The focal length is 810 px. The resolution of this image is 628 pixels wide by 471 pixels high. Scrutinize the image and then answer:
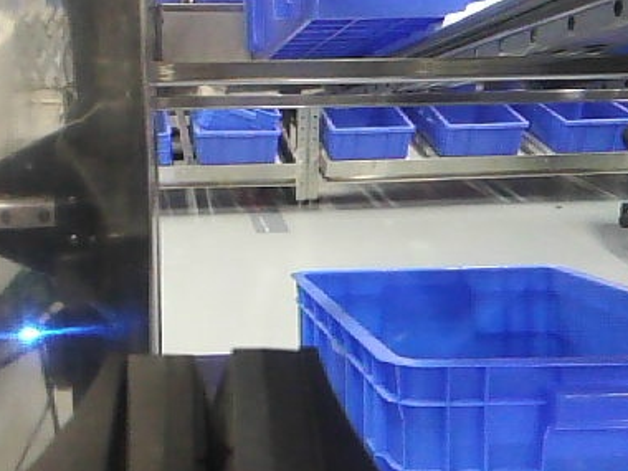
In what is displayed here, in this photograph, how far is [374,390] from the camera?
0.580 m

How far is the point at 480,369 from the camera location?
53.4 cm

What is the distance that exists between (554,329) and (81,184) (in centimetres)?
79.9

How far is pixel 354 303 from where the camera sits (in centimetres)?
84.3

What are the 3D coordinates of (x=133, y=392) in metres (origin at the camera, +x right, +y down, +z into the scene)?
(-0.023, 0.020, 0.103)

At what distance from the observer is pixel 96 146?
0.610 ft

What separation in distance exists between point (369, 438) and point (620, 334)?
1.068 ft

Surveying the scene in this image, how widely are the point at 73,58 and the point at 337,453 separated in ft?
0.412

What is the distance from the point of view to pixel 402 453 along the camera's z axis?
0.580m

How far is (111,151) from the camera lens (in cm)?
18.7

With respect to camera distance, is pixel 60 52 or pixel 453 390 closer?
pixel 60 52

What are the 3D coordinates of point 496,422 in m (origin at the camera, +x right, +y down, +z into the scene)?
(0.111, 0.114, 0.531)

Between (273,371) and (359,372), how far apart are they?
1.628ft

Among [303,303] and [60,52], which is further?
[303,303]

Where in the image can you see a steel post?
[42, 218]

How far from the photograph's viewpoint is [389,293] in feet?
2.691

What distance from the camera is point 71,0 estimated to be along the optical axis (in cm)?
19.3

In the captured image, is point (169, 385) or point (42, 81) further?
point (42, 81)

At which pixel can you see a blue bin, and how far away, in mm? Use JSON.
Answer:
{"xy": [528, 417], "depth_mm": 529}
